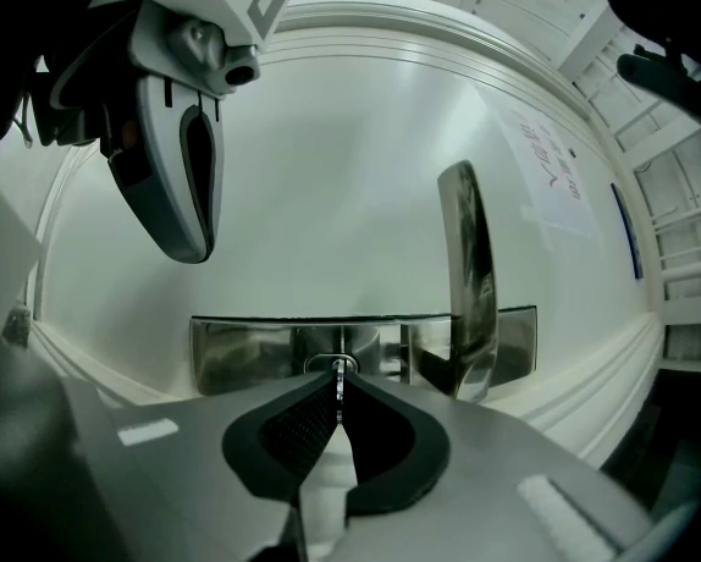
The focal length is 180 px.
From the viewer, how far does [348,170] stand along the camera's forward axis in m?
0.16

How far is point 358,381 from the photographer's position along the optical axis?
92mm

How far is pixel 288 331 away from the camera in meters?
0.13

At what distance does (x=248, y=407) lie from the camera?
2.45 inches

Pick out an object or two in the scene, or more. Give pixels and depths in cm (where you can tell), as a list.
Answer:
- thin silver key [341, 395]
- steel lock plate [243, 346]: 12.9 cm
- keyhole [334, 365]

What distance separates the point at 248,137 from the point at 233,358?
0.23 meters

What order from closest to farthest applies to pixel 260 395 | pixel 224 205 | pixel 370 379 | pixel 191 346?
pixel 260 395
pixel 370 379
pixel 191 346
pixel 224 205

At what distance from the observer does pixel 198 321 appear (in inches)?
5.23

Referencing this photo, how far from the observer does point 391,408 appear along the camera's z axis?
0.07 meters

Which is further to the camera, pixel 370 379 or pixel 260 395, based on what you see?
pixel 370 379

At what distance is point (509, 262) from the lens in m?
0.16

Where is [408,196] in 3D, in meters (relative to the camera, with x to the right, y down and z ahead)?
(0.055, -0.080, 0.161)

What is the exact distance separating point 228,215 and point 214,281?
2.51 inches

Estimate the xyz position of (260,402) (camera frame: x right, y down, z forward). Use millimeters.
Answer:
(-39, 53, 67)

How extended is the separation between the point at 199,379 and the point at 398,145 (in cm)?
29.7

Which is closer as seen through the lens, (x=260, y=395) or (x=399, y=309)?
(x=260, y=395)

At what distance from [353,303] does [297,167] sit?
14.1 cm

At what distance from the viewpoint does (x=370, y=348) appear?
13.1cm
